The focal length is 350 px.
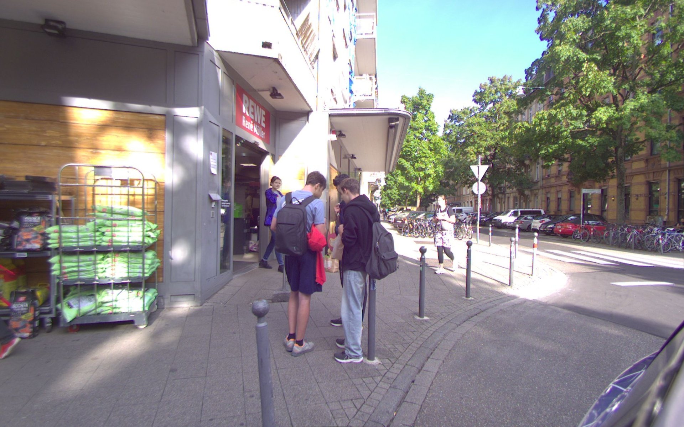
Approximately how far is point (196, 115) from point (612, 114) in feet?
67.0

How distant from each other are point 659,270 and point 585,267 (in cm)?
176

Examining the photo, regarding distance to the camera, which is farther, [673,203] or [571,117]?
[673,203]

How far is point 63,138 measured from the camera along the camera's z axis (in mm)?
4300

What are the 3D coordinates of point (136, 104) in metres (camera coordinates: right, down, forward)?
(-2.58, -1.30, 4.54)

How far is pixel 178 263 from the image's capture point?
4.68m

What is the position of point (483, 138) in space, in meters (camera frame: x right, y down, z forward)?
(19.61, -9.16, 47.30)

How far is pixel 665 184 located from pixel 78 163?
3146 cm

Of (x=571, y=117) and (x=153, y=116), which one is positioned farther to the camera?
(x=571, y=117)

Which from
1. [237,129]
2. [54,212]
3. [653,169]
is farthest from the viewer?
[653,169]

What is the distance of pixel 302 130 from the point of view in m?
8.23

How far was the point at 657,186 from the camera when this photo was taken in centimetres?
2466

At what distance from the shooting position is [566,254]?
40.8ft

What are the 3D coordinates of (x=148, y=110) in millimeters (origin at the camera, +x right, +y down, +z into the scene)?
(-2442, -1237, 4566)

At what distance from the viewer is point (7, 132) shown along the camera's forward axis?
13.6ft

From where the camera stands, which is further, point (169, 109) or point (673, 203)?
point (673, 203)

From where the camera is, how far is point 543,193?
1620 inches

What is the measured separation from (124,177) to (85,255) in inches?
42.9

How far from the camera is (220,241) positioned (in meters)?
5.28

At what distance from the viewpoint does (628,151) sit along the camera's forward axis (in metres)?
23.2

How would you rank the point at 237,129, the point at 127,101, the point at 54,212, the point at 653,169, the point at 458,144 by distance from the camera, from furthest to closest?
the point at 458,144 > the point at 653,169 > the point at 237,129 > the point at 127,101 > the point at 54,212

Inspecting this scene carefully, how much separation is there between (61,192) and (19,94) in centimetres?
154

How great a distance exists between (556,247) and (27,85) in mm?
17320
